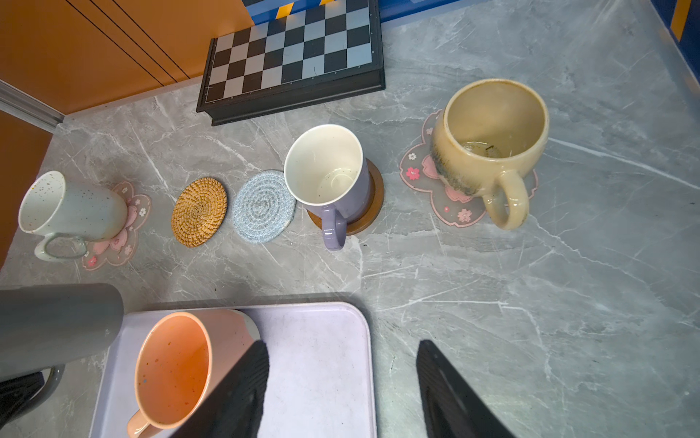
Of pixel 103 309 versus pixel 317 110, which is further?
pixel 317 110

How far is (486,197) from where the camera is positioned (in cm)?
25.3

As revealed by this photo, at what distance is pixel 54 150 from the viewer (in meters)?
0.568

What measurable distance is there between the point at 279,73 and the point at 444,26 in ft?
0.874

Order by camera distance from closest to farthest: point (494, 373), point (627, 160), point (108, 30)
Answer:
point (494, 373)
point (627, 160)
point (108, 30)

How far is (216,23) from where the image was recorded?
1.459 feet

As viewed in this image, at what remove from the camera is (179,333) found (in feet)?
0.877

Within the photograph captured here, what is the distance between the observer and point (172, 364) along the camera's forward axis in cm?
26.8

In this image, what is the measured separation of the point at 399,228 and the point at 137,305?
1.344ft

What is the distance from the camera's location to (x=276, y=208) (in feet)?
1.174

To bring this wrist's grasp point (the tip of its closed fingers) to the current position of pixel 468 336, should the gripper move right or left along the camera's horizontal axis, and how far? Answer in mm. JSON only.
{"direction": "right", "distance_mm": 134}

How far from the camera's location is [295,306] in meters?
0.302

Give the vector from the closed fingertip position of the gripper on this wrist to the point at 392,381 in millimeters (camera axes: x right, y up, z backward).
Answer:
(56, -119, -169)

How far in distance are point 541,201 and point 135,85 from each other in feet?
2.613

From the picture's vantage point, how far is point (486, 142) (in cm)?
29.8

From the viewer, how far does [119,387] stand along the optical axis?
34.3 centimetres

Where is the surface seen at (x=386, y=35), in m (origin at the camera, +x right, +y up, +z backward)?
(0.075, 0.273, -0.407)

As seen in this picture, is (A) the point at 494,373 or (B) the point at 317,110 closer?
(A) the point at 494,373

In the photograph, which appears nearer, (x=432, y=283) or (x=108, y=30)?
(x=432, y=283)

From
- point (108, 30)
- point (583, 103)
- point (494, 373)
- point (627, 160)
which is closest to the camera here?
point (494, 373)

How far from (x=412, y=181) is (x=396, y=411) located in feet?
0.796

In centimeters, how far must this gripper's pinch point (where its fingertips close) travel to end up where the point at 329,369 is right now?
22.0

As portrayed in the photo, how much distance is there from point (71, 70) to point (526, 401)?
918 mm

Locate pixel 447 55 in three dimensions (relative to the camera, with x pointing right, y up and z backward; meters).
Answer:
(0.158, 0.218, -0.366)

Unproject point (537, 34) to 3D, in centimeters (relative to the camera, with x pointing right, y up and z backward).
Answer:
(26.9, 22.7, -33.7)

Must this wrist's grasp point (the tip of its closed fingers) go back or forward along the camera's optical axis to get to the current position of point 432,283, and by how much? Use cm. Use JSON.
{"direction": "forward", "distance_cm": 18.7}

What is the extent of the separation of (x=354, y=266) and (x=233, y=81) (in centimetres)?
35.3
